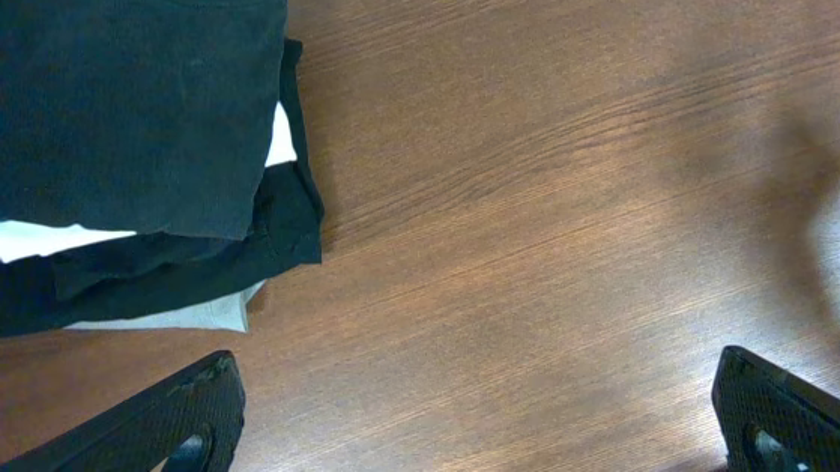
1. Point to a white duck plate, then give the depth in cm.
There isn't a white duck plate in this view.
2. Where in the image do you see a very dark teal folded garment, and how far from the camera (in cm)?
[135, 81], 34.6 cm
